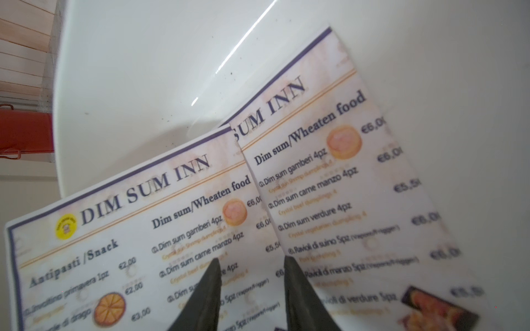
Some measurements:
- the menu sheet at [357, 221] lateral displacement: 4.4 cm right
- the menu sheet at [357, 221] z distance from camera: 8.0 cm
